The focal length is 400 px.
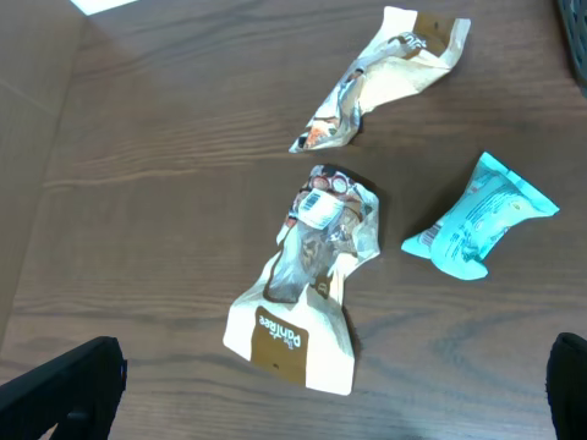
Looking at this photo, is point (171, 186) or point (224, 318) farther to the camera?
point (171, 186)

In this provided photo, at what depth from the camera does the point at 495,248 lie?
36.9 cm

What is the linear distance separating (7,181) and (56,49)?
0.249 meters

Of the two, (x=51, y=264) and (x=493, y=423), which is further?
(x=51, y=264)

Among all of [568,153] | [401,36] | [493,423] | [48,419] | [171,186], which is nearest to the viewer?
[48,419]

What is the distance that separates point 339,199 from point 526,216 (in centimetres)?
17.5

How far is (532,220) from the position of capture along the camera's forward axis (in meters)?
0.364

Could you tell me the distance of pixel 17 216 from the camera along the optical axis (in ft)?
1.962

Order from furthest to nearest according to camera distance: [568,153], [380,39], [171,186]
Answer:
[171,186]
[380,39]
[568,153]

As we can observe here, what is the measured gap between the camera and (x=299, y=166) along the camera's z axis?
477 millimetres

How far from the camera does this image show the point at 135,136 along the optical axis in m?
0.596

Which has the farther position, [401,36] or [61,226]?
[61,226]

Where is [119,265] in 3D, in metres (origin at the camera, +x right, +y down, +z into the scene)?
(-0.229, 0.060, 0.532)

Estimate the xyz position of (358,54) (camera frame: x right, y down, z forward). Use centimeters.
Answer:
(8.3, -20.8, 49.5)

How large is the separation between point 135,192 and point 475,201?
1.439 feet

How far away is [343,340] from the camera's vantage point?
36.8 centimetres

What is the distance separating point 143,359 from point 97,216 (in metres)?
0.221

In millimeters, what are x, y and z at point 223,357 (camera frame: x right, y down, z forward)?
(-77, 151, 439)

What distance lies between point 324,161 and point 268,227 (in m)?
0.102

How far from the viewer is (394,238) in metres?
0.408

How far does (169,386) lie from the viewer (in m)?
0.452

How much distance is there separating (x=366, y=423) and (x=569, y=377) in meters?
0.324

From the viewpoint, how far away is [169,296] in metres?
0.489
